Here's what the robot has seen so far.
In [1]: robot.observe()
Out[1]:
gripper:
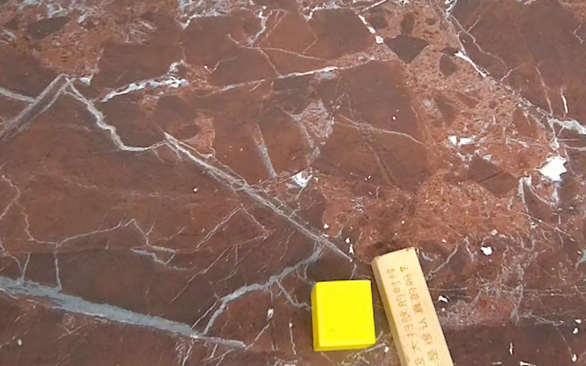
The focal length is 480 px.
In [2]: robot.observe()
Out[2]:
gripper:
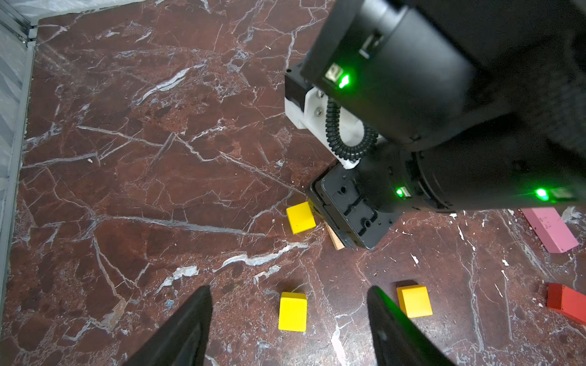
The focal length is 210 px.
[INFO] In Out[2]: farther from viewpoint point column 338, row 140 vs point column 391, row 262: point column 391, row 262
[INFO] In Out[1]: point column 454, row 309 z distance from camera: 29 centimeters
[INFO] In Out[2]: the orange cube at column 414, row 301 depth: 24 centimeters
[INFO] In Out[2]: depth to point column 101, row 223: 28 centimeters
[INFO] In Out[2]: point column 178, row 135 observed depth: 32 centimeters
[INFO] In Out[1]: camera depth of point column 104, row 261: 29 centimeters
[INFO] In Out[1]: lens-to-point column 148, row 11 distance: 35 centimeters
